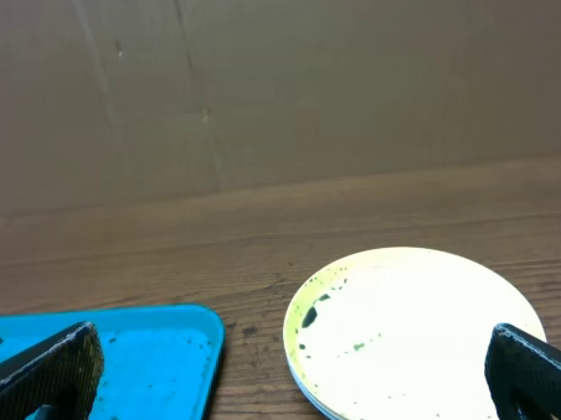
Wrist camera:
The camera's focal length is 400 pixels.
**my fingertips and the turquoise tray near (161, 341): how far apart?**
30.1 cm

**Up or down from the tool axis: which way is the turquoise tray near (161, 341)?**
down

